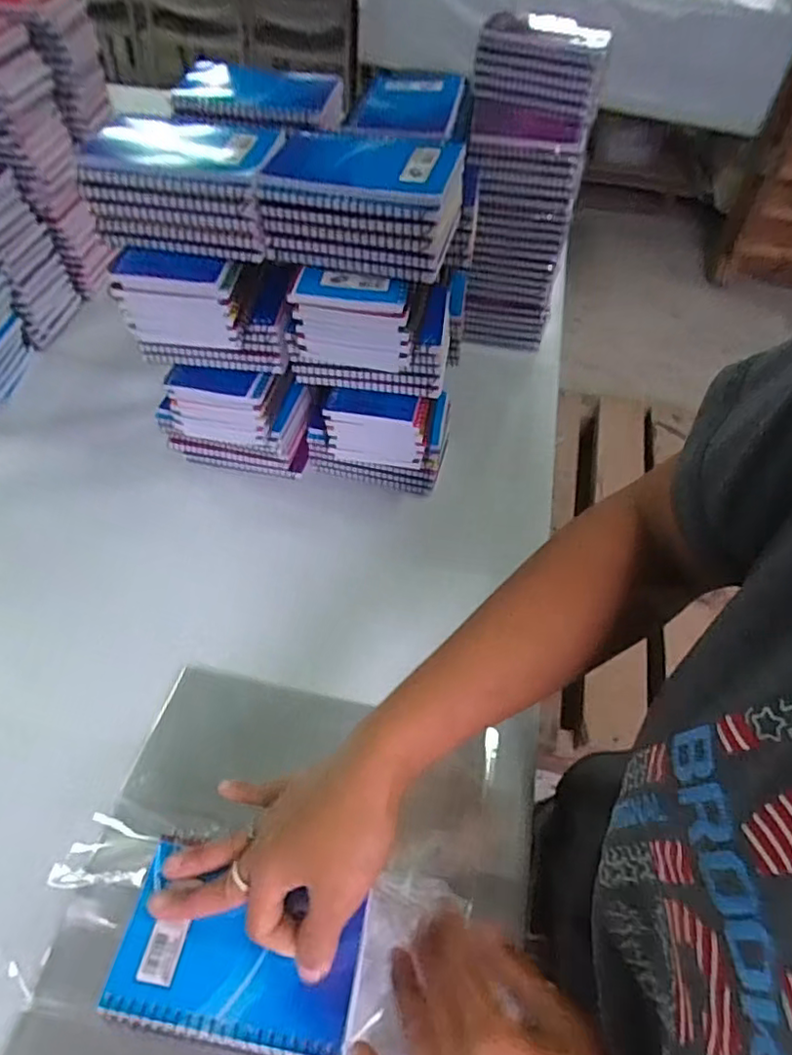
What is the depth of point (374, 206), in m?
0.412
